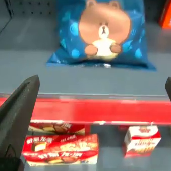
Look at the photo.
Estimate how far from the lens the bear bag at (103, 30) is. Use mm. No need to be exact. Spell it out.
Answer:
two hundred eighty-five millimetres
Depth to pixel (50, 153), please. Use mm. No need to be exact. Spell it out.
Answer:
five hundred forty millimetres
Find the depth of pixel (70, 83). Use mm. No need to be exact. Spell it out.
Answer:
two hundred eighty-eight millimetres
